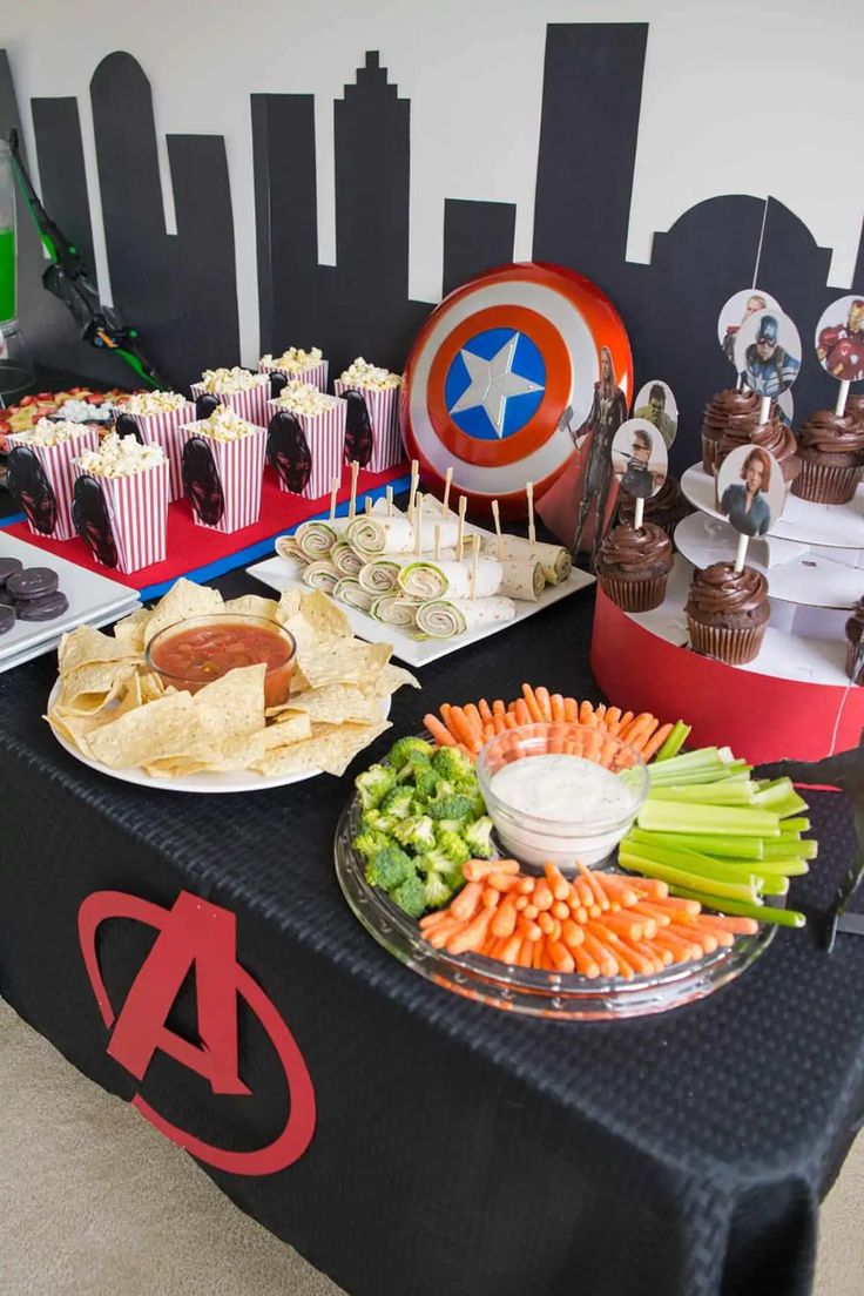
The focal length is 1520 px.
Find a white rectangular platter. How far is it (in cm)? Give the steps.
Position in the image: (399, 638)
Opposite edges: (249, 573), (591, 584)
Size in the image = sqrt((591 - 249)^2 + (584 - 573)^2) = 342 px
True size ≈ 34.8 cm
Distance from the camera = focal length * true size / size in the image = 1520 * 34.8 / 342 = 154.7 cm
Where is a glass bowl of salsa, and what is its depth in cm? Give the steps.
Position in the image: (223, 652)
Opposite edges: (147, 649), (292, 655)
Size in the image = sqrt((292 - 147)^2 + (655 - 649)^2) = 145 px
True size ≈ 13.1 cm
Distance from the camera = focal length * true size / size in the image = 1520 * 13.1 / 145 = 137.3 cm
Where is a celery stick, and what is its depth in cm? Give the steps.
Position in the image: (708, 819)
Opposite edges: (639, 814), (778, 824)
Size in the image = sqrt((778 - 639)^2 + (824 - 814)^2) = 139 px
True size ≈ 10.8 cm
Distance from the camera = focal length * true size / size in the image = 1520 * 10.8 / 139 = 118.1 cm
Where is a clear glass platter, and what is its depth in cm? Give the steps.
Position in the image: (533, 981)
Opposite edges: (353, 911), (711, 993)
Size in the image = sqrt((711 - 353)^2 + (993 - 911)^2) = 367 px
True size ≈ 26.1 cm
Distance from the camera = focal length * true size / size in the image = 1520 * 26.1 / 367 = 108.1 cm
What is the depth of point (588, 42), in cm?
169.4
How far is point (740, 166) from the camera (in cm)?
163.0
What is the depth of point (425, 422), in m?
1.867
